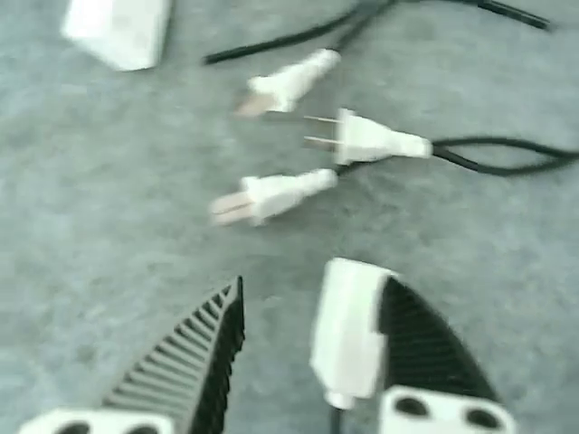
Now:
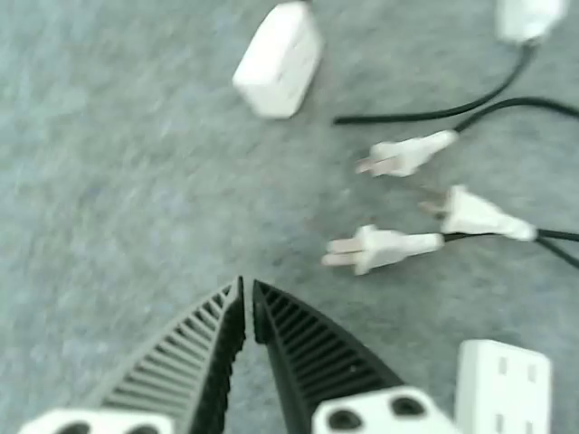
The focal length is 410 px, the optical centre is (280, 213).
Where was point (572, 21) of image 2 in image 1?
out of view
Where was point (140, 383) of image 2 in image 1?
on the gripper
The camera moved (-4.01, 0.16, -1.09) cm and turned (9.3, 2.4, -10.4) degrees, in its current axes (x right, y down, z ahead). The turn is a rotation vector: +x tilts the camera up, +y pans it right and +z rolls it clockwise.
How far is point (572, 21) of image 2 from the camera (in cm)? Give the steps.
In image 1: out of view, so can't triangulate
Depth ≈ 18.2 cm
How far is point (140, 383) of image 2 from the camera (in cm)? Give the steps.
In image 1: it moves with the camera, so can't triangulate
Depth ≈ 8.4 cm
